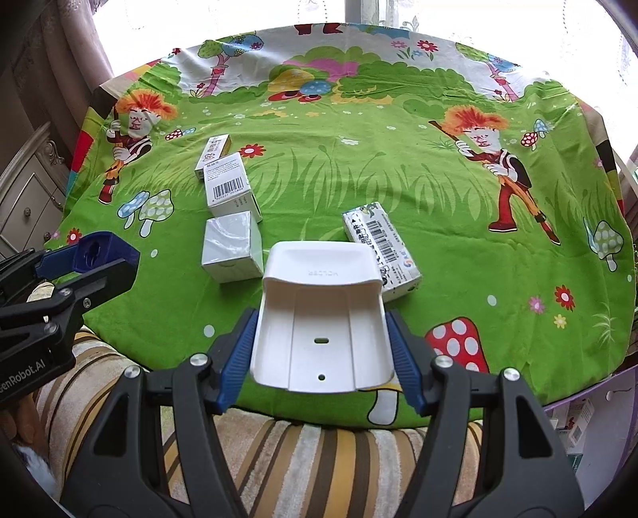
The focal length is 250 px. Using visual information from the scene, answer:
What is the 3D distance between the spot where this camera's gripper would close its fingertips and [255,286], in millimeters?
77

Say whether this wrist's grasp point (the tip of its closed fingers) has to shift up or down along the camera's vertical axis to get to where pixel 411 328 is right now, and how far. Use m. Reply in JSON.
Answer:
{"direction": "down", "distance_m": 0.021}

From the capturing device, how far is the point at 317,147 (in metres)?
0.281

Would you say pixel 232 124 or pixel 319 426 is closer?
pixel 319 426

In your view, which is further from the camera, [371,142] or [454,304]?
[371,142]

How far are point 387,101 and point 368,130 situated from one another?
105mm

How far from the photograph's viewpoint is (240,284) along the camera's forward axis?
7.36 inches

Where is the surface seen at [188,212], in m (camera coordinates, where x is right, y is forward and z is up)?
(-0.144, 0.235, 0.038)

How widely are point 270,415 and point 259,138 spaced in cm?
31.4

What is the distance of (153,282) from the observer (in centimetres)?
19.0

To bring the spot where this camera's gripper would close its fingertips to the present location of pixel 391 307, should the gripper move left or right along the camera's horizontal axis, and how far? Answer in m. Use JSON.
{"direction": "right", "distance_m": 0.048}

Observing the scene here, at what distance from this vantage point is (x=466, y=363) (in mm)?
140

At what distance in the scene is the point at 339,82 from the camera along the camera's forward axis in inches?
14.68

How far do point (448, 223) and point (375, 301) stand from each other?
0.439ft

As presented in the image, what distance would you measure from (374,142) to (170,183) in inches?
10.39

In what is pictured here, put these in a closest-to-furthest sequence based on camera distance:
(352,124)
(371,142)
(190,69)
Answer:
1. (371,142)
2. (352,124)
3. (190,69)

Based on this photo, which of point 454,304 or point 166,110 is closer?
point 454,304

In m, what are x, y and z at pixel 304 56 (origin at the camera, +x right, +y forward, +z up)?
(-0.038, 0.383, 0.385)

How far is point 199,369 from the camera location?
0.067 metres

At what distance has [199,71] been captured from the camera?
1.249 feet

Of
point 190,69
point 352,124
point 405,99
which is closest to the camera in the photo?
point 352,124

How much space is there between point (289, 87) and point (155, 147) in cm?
26.6

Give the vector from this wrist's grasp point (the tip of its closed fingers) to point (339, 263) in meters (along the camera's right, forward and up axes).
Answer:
(0.008, 0.000, 0.028)

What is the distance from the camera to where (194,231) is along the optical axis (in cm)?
22.1

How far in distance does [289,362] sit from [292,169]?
0.695 ft

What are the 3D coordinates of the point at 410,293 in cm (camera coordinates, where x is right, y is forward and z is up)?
(6.6, 17.4, -3.4)

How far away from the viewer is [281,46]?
15.12 inches
